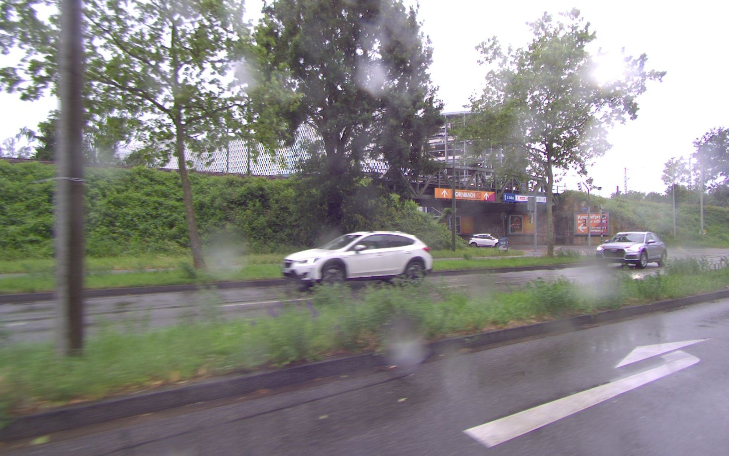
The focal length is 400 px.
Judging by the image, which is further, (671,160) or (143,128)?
(671,160)

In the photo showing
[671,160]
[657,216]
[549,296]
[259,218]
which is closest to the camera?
[549,296]

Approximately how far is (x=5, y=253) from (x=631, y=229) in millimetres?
58306

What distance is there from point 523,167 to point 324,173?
517 inches

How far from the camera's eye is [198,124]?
1542cm

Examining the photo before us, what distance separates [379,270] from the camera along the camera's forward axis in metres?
11.2

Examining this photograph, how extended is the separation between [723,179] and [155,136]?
8629 cm

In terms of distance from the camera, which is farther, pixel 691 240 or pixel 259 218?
pixel 691 240

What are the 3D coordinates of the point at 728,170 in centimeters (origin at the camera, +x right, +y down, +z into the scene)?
(5603, -856, 6066)

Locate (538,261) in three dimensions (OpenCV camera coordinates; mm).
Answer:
(8164, 1493, 18521)

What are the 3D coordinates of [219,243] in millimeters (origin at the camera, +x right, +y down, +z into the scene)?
(-8831, 912, 24231)

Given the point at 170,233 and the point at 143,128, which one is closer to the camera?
the point at 143,128

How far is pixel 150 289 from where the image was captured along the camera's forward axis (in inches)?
402

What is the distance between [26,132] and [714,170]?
9936 centimetres

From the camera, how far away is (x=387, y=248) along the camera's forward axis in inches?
445

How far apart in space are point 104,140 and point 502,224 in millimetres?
50382

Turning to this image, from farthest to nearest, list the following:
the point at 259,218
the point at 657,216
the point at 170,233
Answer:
the point at 657,216
the point at 259,218
the point at 170,233

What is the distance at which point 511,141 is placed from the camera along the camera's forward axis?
23.8 m

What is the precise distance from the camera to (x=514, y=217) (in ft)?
179

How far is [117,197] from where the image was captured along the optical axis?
78.0ft

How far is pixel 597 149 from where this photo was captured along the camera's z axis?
22.8 m

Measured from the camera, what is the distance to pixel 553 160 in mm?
22098

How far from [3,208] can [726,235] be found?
70.5 m
